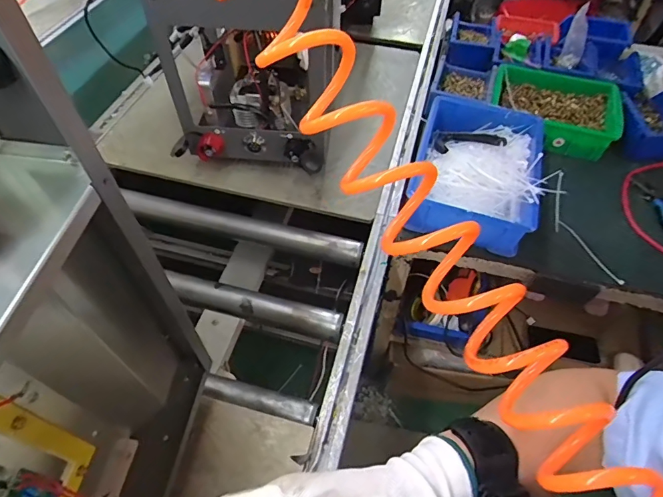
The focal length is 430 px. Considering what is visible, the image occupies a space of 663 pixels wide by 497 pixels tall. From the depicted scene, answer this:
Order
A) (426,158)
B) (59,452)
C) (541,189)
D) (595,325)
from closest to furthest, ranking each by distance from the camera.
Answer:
(59,452) < (541,189) < (426,158) < (595,325)

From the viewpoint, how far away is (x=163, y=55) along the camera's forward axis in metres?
0.664

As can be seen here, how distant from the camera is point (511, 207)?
71.1 centimetres

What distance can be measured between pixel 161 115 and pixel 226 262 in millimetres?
368

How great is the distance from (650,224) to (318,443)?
667mm

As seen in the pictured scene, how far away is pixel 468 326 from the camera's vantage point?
3.247 ft

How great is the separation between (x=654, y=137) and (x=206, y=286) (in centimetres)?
83.4

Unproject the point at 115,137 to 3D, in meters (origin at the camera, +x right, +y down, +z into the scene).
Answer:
(-0.462, -0.237, 0.924)

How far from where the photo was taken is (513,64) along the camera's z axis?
90.9cm

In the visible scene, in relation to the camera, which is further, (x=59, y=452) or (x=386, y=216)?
(x=386, y=216)

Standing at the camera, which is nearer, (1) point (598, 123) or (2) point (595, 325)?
(1) point (598, 123)

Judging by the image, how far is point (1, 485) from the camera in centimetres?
34.2

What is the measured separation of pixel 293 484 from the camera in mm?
262

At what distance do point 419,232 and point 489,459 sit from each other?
0.500 metres

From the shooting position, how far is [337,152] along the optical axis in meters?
0.885

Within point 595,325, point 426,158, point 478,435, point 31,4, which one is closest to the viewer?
point 478,435

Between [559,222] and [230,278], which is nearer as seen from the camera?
[559,222]

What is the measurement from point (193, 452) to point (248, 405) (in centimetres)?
9.0

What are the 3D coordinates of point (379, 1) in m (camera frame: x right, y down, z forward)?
(0.127, -0.649, 1.131)

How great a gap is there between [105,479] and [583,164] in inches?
36.04

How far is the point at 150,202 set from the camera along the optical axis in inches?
33.09

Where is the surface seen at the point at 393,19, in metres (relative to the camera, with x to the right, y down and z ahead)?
(0.175, -0.642, 1.210)

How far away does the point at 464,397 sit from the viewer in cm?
121.5
